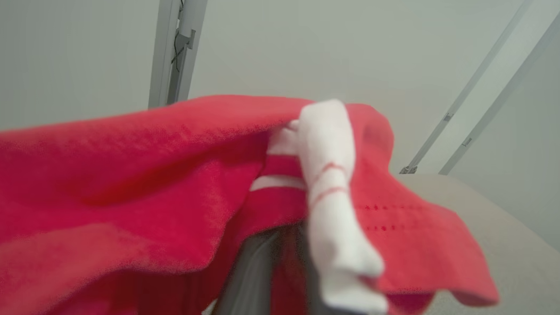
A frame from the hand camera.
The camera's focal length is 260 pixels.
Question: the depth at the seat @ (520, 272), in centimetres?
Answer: Its depth is about 38.7 cm.

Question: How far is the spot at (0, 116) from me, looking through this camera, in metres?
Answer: Somewhere near 0.431 m.

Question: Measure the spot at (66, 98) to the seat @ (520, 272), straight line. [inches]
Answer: Roughly 31.5 in.

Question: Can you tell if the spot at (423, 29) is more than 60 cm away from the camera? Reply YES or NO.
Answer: YES

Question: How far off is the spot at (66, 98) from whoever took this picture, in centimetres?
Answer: Close to 46.7 cm.

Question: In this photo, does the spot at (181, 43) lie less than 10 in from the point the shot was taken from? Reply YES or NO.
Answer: NO

